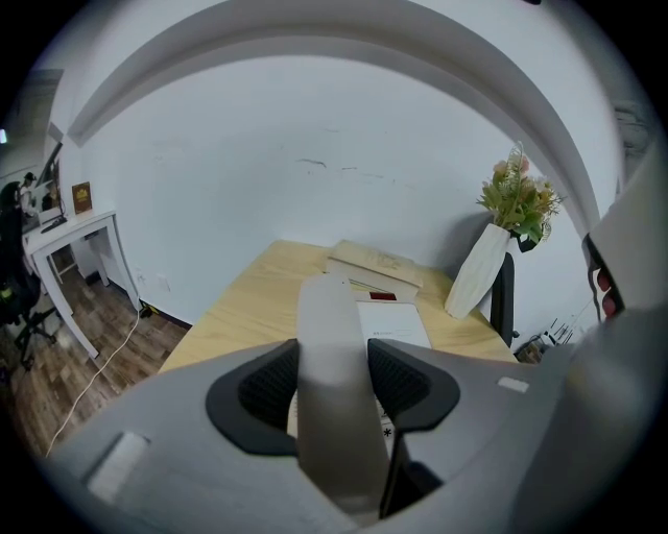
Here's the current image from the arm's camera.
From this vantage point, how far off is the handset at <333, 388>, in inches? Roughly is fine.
3 in
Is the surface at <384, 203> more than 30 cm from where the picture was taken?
Yes
